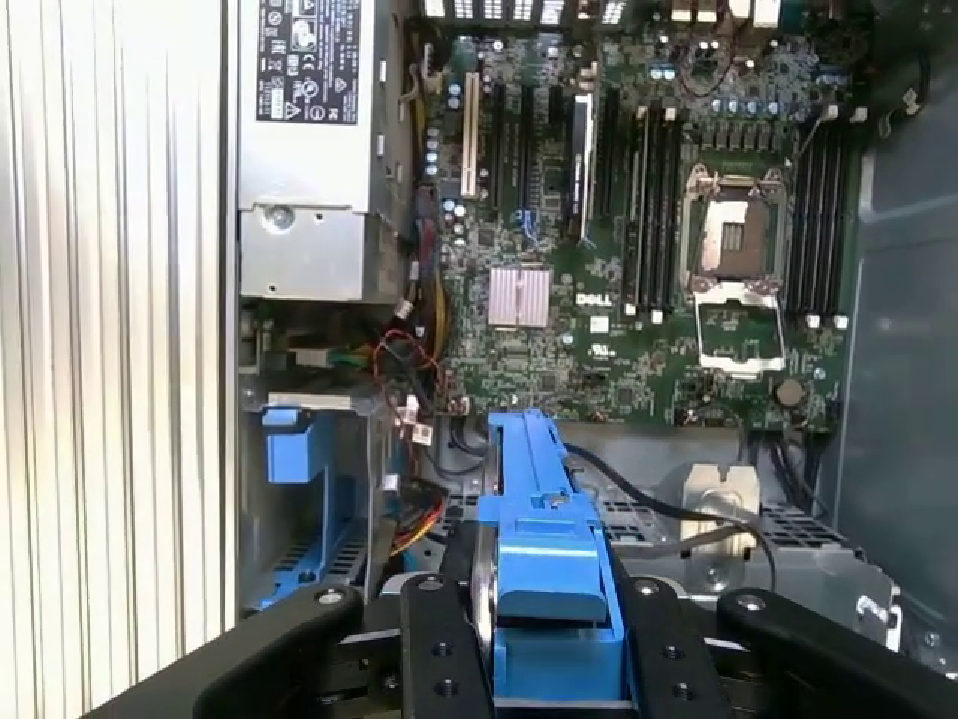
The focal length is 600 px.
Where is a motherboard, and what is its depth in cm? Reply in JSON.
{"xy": [647, 186], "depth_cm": 43.7}
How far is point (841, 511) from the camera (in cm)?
45.1
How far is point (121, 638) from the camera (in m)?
0.497
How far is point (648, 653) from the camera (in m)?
0.083
